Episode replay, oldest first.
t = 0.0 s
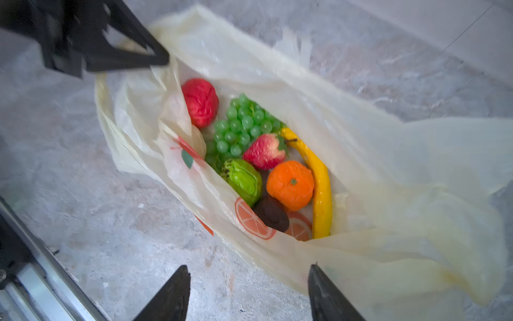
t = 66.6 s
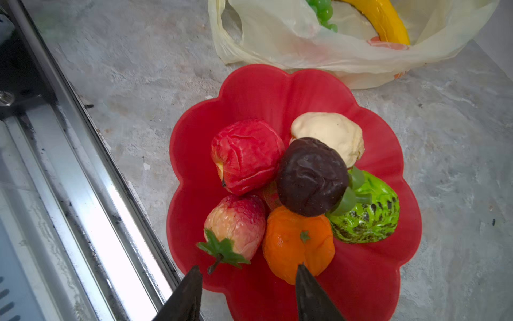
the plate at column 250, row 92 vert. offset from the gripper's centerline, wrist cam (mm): up: 71
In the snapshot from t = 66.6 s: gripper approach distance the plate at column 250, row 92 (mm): 158
